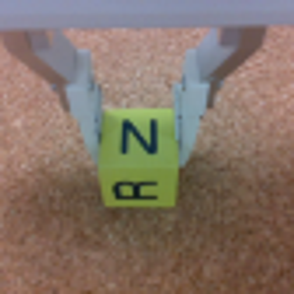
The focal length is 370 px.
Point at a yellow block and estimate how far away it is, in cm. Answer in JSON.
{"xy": [138, 166], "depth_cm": 16.3}
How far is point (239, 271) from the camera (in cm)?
16.0
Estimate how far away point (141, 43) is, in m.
0.256
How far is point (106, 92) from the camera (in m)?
0.228
